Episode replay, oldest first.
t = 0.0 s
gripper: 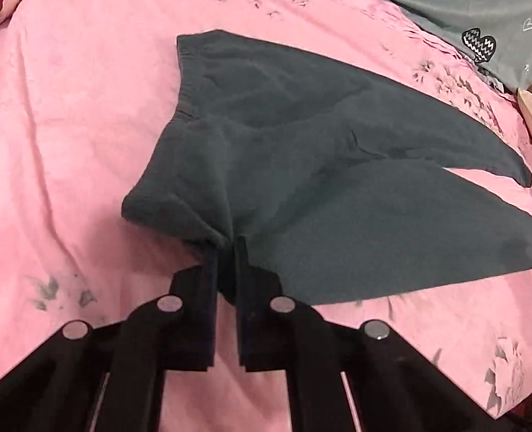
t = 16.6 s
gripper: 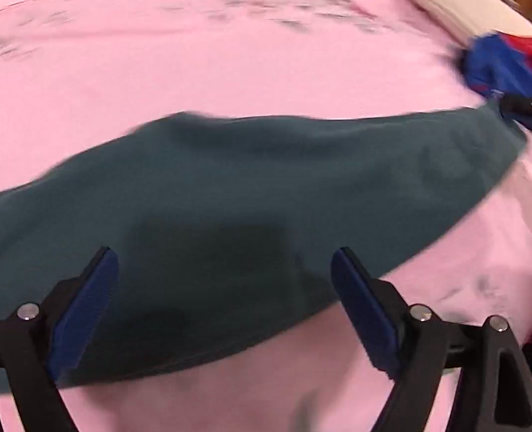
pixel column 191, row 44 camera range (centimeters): 30.2
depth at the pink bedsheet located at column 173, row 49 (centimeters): 29.0
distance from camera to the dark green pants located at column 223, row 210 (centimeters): 18.6
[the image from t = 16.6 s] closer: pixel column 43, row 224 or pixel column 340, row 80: pixel column 43, row 224
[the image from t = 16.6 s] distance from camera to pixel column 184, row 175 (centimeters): 19.1
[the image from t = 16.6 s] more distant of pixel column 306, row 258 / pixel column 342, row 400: pixel column 306, row 258
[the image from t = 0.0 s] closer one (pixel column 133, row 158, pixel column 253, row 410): pixel column 253, row 410
